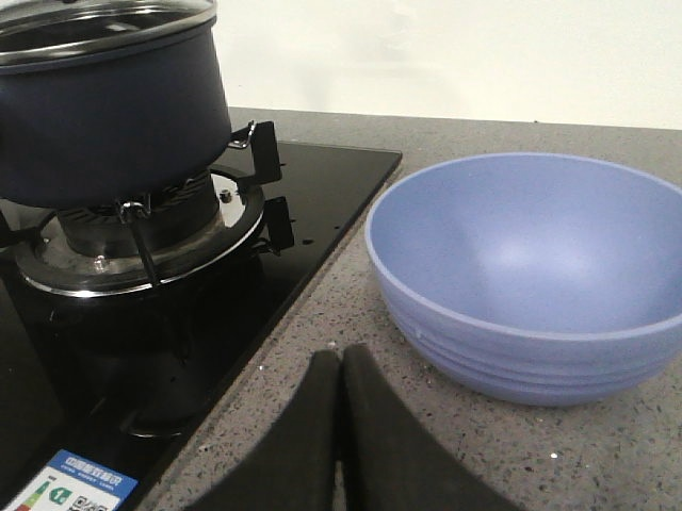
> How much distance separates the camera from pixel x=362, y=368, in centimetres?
Somewhere near 10.0 cm.
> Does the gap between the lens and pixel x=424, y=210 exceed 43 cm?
No
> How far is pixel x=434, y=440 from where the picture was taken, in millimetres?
Close to 78 mm.
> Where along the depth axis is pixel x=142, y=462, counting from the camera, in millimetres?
Roughly 228 mm.
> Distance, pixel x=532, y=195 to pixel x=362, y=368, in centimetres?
My estimate is 22.6 cm.
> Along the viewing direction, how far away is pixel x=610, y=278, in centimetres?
Somewhere near 27.1 cm.
